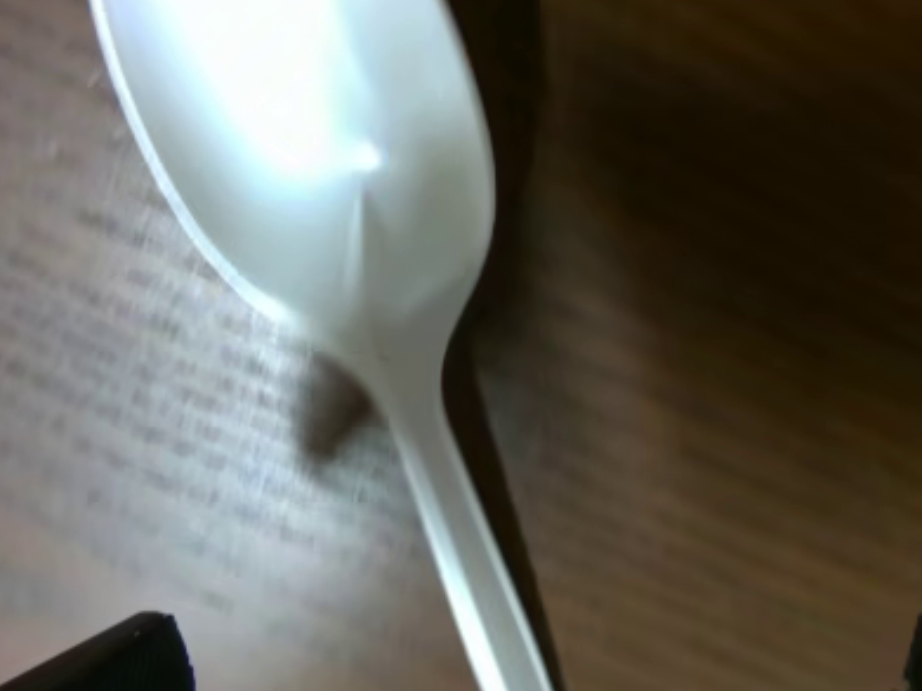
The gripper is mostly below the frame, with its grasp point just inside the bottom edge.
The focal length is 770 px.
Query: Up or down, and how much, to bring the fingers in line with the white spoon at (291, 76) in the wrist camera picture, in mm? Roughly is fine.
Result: Up: 68mm
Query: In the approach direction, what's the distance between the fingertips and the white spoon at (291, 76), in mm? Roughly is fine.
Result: Around 21mm
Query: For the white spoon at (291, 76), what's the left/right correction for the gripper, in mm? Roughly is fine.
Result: Left: 27mm
